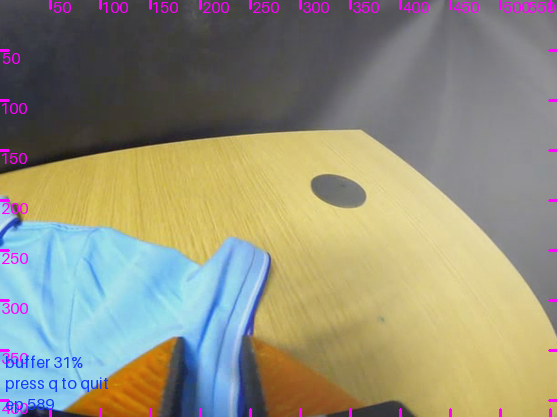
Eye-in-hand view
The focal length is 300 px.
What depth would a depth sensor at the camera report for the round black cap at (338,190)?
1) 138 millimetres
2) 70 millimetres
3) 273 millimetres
3
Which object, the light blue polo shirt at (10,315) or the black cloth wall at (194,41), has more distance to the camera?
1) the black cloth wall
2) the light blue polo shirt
1
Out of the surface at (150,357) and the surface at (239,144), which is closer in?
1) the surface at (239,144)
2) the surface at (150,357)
2
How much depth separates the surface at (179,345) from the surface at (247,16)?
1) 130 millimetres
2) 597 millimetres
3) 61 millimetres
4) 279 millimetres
1
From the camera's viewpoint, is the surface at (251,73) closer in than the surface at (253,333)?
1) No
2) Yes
1
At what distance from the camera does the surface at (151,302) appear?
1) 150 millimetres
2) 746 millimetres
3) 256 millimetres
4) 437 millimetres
1
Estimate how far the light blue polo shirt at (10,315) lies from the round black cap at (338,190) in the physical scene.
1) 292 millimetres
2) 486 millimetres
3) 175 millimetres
1
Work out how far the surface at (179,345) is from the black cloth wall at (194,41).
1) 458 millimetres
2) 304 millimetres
2
